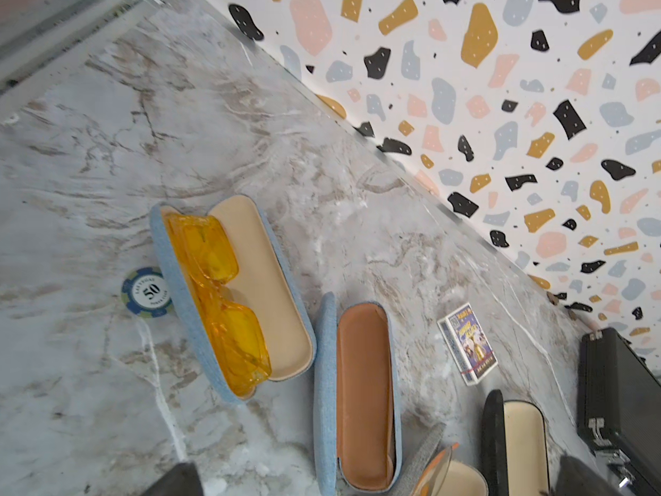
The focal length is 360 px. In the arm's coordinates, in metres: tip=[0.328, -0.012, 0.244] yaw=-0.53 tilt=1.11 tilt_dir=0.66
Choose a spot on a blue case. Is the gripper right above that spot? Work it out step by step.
Blue case: pixel (173, 274)
Spot straight below the gripper: (190, 485)
Gap right in the picture ≈ -0.050 m
Gap up in the picture ≈ 0.123 m
Picture right, in the arm's axes = (cos(yaw), sin(yaw)) = (cos(-0.53), sin(-0.53)) = (0.863, -0.506)
Picture up, in the arm's axes = (-sin(yaw), cos(yaw)) = (0.506, 0.863)
Move = gap right * picture right + gap up * picture up = -0.050 * (0.863, -0.506) + 0.123 * (0.506, 0.863) = (0.019, 0.131) m
Target = tip + move = (0.328, -0.012) + (0.019, 0.131) = (0.347, 0.119) m
Length of the move = sqrt(0.019^2 + 0.131^2) = 0.132 m
Lined up (within 0.02 m)? 0.132 >= 0.02, so no
